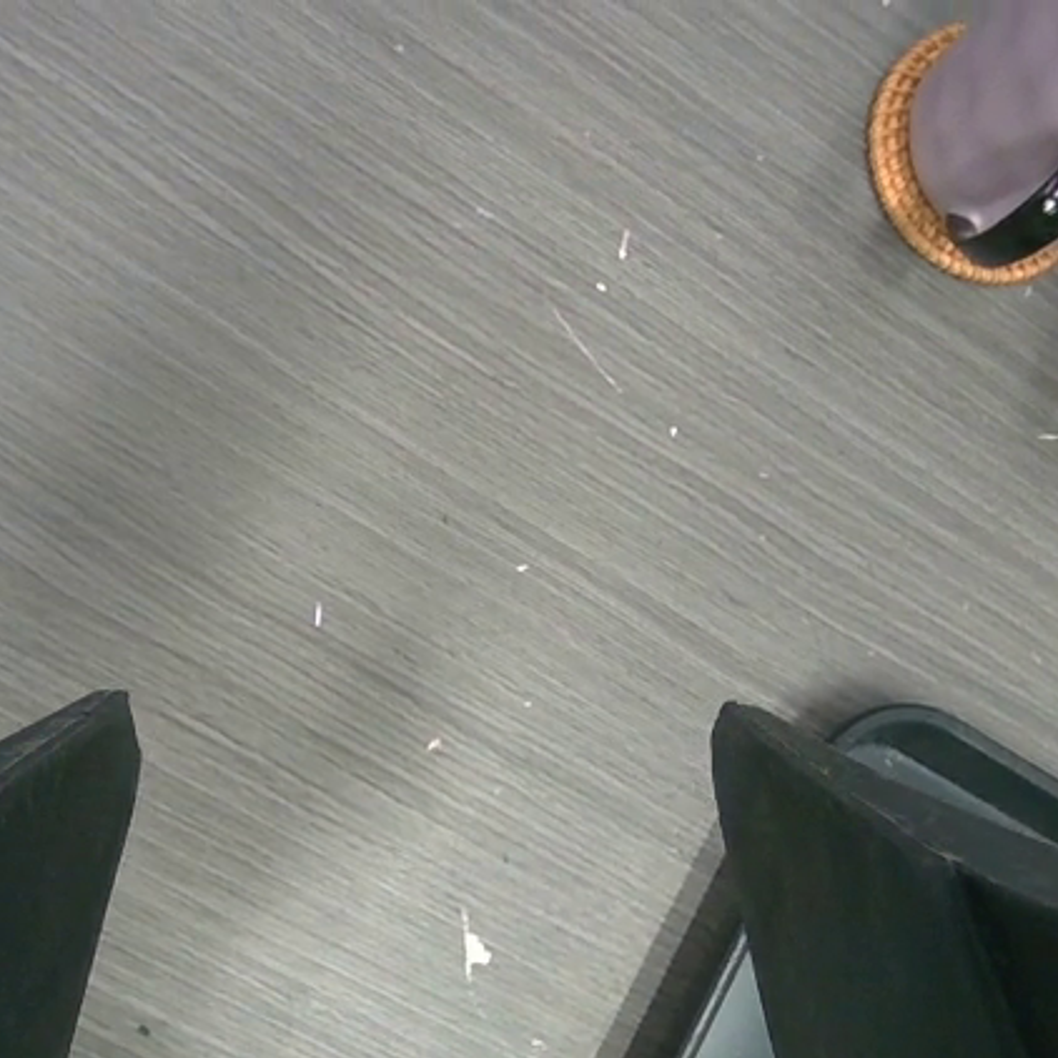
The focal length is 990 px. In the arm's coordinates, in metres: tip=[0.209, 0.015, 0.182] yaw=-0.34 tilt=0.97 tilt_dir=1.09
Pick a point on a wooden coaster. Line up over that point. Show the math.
Wooden coaster: at (901, 199)
Spot straight below the gripper: (323, 696)
Offset right in the image ≈ 0.204 m
Offset up in the image ≈ 0.180 m
Image right, in the arm's axes = (cos(yaw), sin(yaw)) = (cos(-0.34), sin(-0.34)) = (0.943, -0.333)
Image up, in the arm's axes = (-sin(yaw), cos(yaw)) = (0.333, 0.943)
Move = offset right * image right + offset up * image up = 0.204 * (0.943, -0.333) + 0.180 * (0.333, 0.943) = (0.252, 0.102) m
New position = tip + move = (0.209, 0.015) + (0.252, 0.102) = (0.461, 0.117) m
Distance to move = sqrt(0.252^2 + 0.102^2) = 0.272 m
Lined up to begin with (within 0.02 m)? 0.272 >= 0.02, so no
